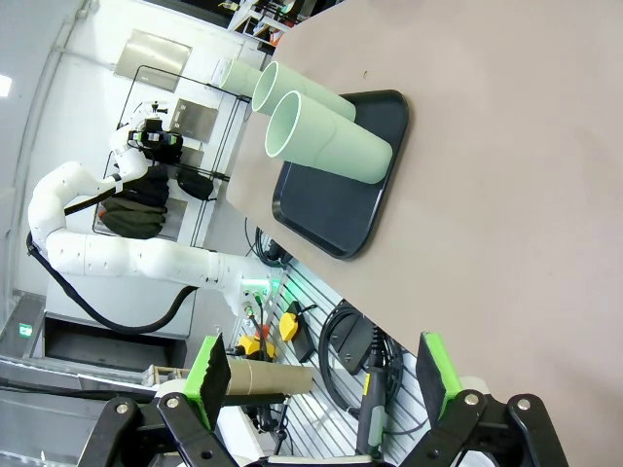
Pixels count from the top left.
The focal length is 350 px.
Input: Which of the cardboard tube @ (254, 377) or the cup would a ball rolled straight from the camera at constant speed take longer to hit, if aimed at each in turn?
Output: the cardboard tube
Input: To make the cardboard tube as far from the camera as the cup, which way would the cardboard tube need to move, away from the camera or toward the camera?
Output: toward the camera
